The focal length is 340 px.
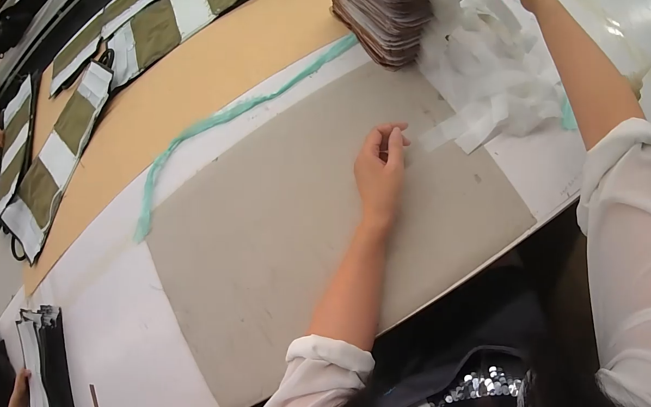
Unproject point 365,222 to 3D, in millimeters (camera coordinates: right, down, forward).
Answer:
(49, 23, 411)

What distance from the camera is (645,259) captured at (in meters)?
0.158

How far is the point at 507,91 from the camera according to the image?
43.0 cm

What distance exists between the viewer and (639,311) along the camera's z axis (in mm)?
152

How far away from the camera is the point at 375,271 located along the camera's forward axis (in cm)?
40.4

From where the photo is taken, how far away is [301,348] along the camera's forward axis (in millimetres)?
358

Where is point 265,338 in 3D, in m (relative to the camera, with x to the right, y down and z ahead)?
(-0.089, 0.188, 0.443)

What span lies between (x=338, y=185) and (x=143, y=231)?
351 mm

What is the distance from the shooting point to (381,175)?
0.408 meters

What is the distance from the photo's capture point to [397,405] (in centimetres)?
25.4

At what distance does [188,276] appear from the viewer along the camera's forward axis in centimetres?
49.4

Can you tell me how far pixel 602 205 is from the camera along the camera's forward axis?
8.55 inches

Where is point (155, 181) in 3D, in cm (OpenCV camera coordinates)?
(-31.0, -4.4, 55.0)
